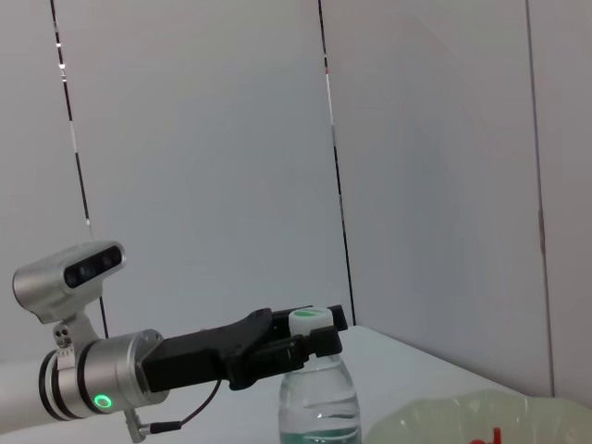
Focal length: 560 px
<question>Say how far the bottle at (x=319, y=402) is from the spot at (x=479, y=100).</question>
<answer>roughly 16.7 in</answer>
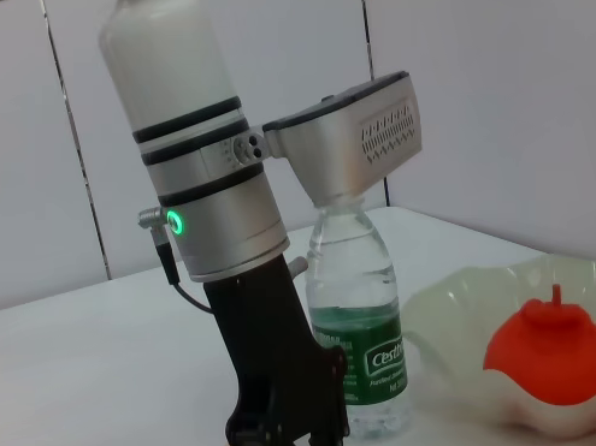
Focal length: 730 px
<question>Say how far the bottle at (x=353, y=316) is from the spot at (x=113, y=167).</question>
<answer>roughly 20.7 in</answer>
